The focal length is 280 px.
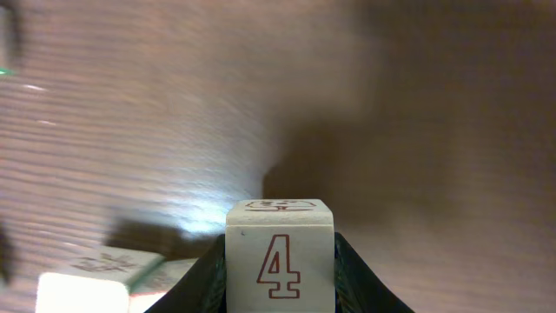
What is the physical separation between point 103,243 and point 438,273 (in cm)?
15.0

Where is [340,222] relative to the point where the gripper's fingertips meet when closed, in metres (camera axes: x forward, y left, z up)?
(0.027, -0.029, 0.006)

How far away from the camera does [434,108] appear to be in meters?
0.119

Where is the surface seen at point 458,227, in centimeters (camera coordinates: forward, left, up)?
(11.9, -7.8, -3.1)

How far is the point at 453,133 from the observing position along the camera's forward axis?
11.9 cm

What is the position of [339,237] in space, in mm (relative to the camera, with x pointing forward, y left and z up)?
(91, -21, -27)

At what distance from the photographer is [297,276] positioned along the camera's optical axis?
8.0cm

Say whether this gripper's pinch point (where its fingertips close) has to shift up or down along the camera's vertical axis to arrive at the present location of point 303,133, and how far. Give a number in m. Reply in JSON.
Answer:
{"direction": "up", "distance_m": 0.044}

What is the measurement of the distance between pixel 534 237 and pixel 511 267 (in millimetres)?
16

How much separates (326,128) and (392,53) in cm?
4.3

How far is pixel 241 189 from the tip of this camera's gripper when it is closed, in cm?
3.9

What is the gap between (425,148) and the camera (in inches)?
4.71

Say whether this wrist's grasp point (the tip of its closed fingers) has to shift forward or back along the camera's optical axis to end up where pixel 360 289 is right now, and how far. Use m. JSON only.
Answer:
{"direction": "back", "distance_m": 0.032}

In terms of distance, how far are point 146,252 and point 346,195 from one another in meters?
0.094

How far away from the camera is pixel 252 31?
125 millimetres

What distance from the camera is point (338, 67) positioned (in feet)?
0.401

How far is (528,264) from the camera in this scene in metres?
0.117

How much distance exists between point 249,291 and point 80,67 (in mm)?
127

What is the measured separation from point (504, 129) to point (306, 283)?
4.18 inches

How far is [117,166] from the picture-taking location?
0.425ft

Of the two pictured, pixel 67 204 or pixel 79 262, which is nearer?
pixel 79 262

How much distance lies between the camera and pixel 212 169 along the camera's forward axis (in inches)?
4.97

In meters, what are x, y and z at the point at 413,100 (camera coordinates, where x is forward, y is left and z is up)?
(0.120, -0.059, 0.024)
